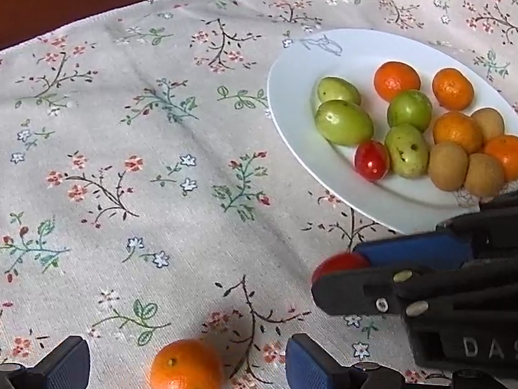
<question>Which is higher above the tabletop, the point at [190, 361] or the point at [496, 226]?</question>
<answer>point at [496, 226]</answer>
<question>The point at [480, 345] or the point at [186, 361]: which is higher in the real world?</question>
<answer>point at [480, 345]</answer>
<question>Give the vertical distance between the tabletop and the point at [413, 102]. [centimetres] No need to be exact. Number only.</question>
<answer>3</answer>
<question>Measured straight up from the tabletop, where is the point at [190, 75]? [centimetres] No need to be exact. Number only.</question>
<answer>0</answer>
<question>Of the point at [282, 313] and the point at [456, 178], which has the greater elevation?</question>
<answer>point at [456, 178]</answer>
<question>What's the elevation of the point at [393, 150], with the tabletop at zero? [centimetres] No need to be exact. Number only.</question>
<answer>2</answer>
